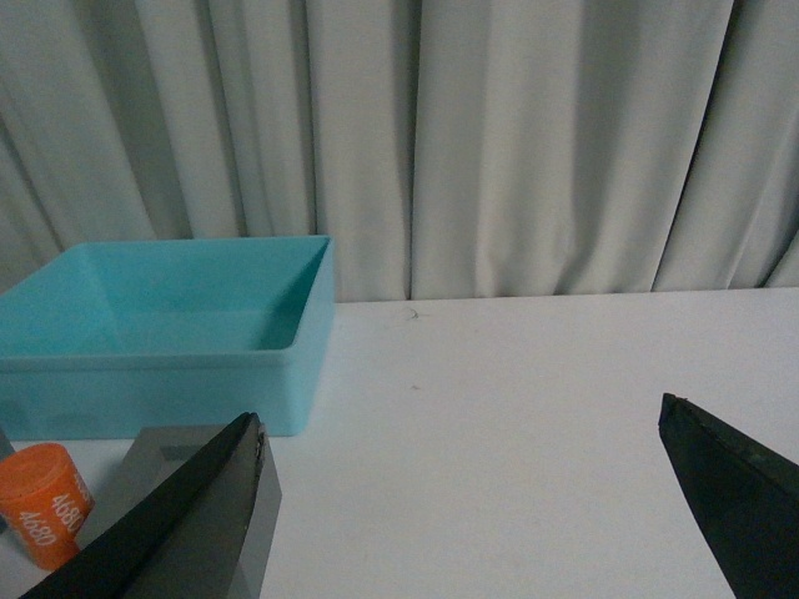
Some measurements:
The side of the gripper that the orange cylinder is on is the left.
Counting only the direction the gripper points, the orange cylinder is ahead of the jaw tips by 0.136 m.
